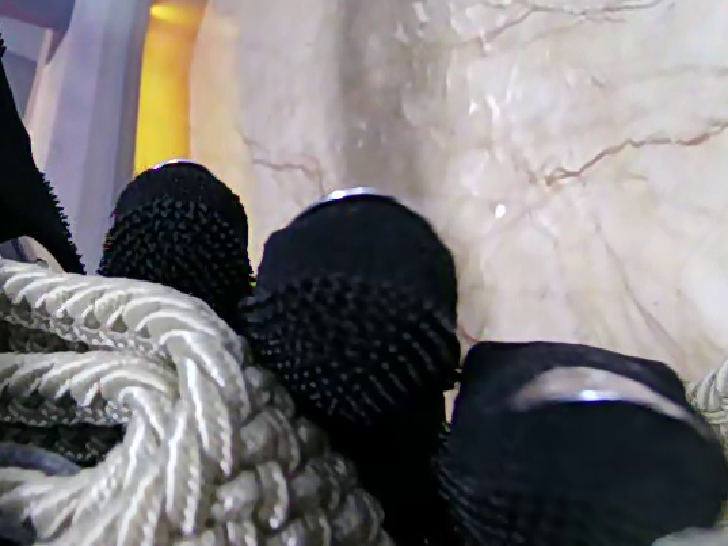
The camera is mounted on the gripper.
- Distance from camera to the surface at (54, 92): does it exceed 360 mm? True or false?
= True
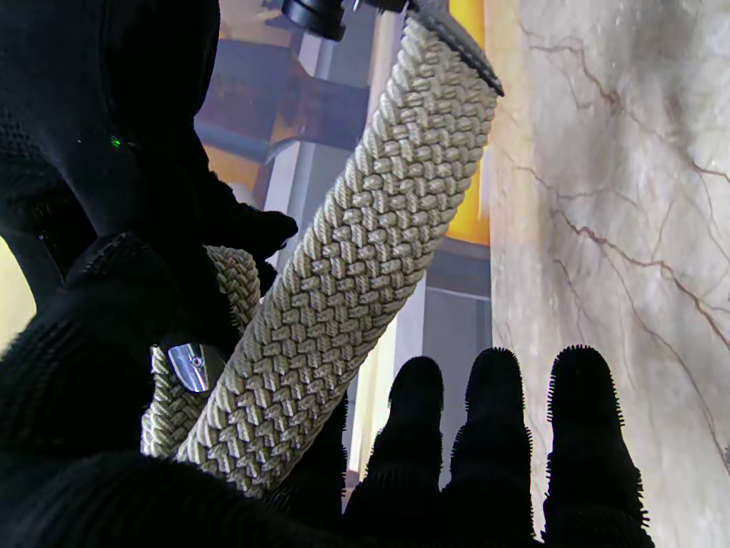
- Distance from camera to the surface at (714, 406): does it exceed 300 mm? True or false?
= False
